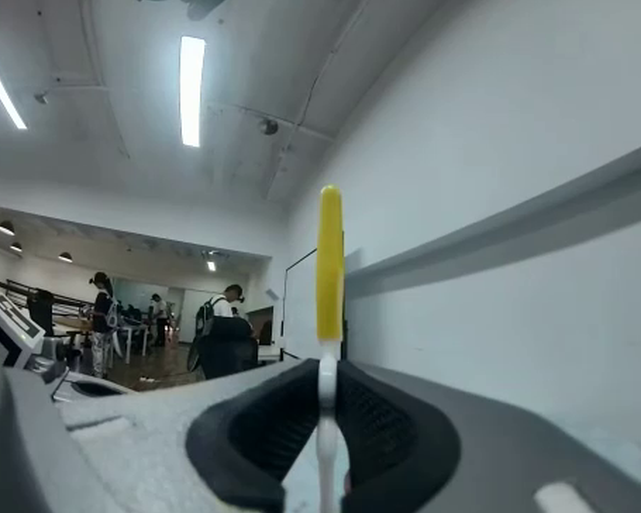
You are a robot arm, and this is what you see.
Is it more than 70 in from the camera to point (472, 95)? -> nope
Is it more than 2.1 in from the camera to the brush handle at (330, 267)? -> yep
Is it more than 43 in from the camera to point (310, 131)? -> yep
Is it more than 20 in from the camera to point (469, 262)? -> yep
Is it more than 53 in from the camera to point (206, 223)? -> yep
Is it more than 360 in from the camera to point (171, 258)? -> nope
